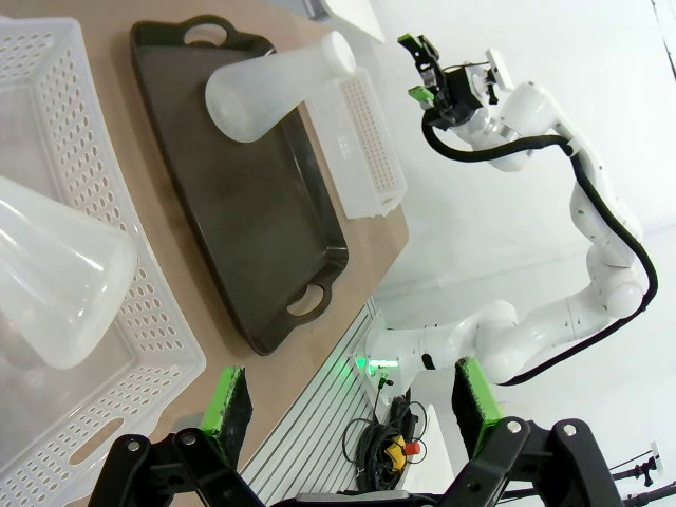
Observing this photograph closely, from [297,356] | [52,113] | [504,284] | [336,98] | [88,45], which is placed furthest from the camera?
[504,284]

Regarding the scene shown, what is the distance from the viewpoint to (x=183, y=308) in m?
0.347

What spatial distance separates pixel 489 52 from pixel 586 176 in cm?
27.7

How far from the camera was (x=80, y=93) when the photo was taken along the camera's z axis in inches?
8.33

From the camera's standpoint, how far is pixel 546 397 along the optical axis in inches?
61.58

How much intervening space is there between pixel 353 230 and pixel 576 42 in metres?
1.317

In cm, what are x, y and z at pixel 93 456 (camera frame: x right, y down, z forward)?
(-15.7, 12.7, 18.7)

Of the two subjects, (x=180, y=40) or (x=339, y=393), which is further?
(x=339, y=393)

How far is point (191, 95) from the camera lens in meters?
0.397

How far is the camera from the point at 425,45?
1.691ft

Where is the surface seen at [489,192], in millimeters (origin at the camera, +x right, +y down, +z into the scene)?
(669, -292, 1583)

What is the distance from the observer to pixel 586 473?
0.067 metres

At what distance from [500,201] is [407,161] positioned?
0.458m

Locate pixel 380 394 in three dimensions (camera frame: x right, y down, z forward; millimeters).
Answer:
(124, 392, 1057)

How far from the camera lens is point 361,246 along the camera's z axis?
2.488ft

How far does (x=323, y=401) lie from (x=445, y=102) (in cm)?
62.3

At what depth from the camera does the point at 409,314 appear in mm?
1935

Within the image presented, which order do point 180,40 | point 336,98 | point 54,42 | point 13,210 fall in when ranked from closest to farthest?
point 13,210, point 54,42, point 180,40, point 336,98

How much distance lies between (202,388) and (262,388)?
0.094 m

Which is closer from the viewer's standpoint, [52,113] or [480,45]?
[52,113]

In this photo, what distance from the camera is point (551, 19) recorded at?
1.166 m

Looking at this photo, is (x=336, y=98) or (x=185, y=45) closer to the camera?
(x=185, y=45)

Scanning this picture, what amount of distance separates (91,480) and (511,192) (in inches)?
67.09
